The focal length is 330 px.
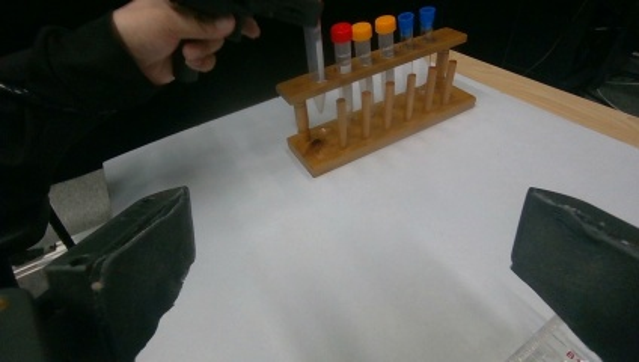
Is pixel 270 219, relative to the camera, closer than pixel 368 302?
No

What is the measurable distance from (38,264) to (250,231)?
1.215m

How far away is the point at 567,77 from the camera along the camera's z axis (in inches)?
53.75

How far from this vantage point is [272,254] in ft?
0.952

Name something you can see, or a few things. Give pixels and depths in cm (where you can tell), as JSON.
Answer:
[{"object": "clear plastic packet", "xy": [550, 346]}, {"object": "wooden rack", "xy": [385, 128], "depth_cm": 38.2}]

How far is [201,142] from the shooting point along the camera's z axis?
0.431 meters

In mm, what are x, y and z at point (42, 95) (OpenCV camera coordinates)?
(-219, -67, 258)

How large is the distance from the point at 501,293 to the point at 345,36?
259 mm

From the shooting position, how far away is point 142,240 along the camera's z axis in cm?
6.6

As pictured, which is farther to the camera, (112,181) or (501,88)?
(501,88)

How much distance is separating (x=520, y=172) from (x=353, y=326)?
233mm

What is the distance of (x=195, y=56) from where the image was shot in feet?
0.949

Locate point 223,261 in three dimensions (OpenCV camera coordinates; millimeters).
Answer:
(-84, 72, 289)

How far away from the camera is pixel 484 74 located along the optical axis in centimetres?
52.5

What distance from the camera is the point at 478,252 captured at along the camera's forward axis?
271 mm

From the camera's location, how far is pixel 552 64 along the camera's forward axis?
1321mm

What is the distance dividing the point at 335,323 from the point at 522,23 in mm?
1442

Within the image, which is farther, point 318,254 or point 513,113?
point 513,113
